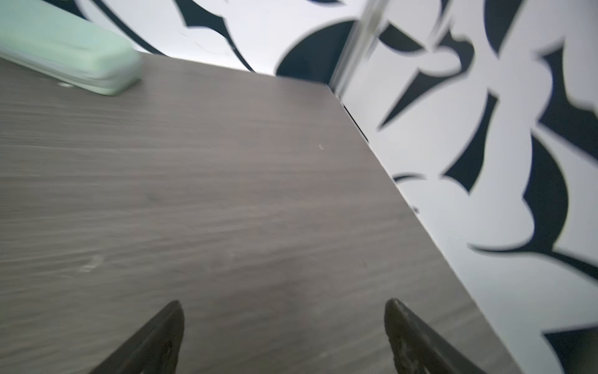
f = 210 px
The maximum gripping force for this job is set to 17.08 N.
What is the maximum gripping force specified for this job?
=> The maximum gripping force is 17.08 N.
Compared with the green case at (70,55), is the spot at pixel (265,110) farther from the camera? Yes or no?
=> Yes
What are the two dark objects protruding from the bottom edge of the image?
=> Gripper fingers
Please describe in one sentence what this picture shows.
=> The picture shows a mostly bare, greyish-brown wood-grain surface with a pale green rounded object near its far left edge, black-and-white patterned surroundings, and two dark gripper fingers at the bottom.
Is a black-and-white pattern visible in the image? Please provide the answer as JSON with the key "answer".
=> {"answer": "yes"}
